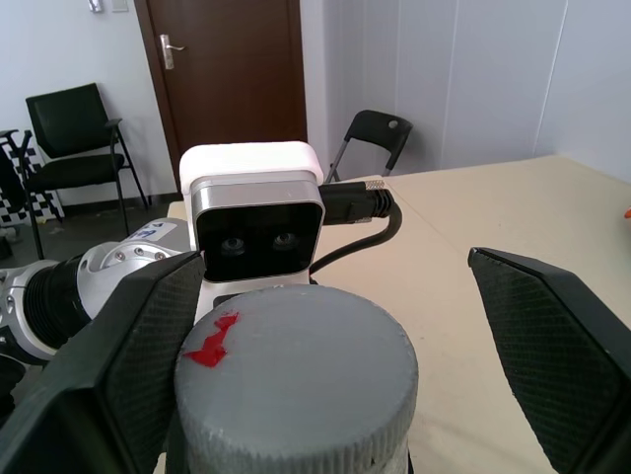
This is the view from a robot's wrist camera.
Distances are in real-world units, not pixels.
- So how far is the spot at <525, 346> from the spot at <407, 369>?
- 2.5cm
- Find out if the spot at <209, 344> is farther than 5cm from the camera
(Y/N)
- Y
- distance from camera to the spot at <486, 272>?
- 9.5cm
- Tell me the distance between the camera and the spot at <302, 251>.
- 14.2cm
